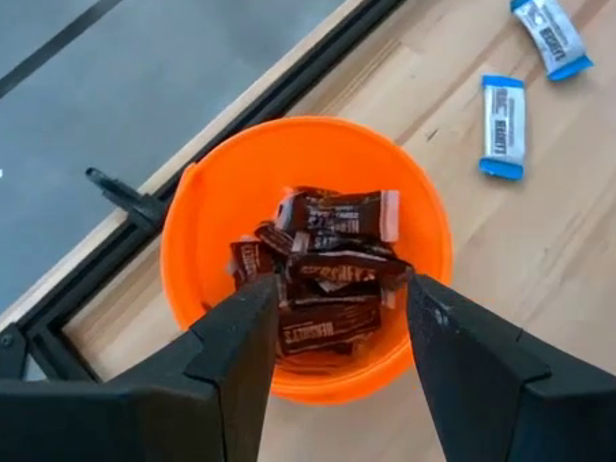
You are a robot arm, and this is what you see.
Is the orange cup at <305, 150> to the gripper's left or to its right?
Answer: Pretty sure it's left.
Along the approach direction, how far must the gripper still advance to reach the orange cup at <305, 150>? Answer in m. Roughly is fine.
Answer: 0.17 m more.
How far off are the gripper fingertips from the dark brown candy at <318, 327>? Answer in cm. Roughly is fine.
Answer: roughly 18 cm
